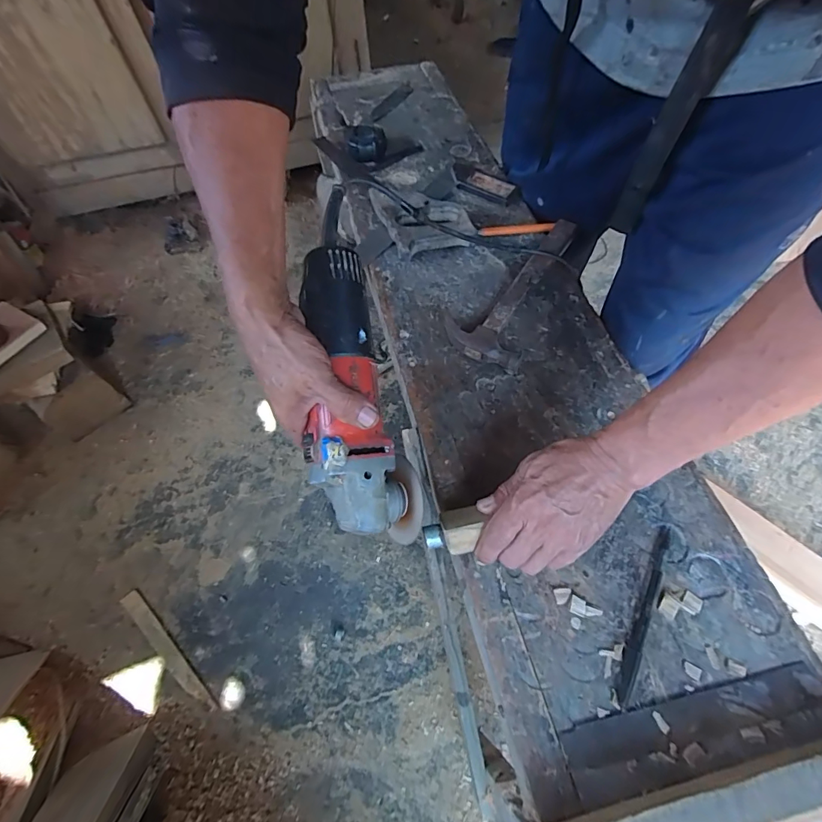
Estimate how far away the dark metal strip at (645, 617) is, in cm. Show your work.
Opposite edges: (667, 528), (618, 706)
True size ≈ 15.5 cm
Apparent size = √((667 - 618)² + (706 - 528)²) = 185 px
Focal length ≈ 440 px
Depth = focal length · true size / apparent size = 440 · 15.5 / 185 = 36.9 cm
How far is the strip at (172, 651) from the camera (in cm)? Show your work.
Opposite edges: (126, 594), (209, 709)
True size ≈ 24.9 cm
Apparent size = √((209 - 126)² + (709 - 594)²) = 142 px
Depth = focal length · true size / apparent size = 440 · 24.9 / 142 = 77.2 cm
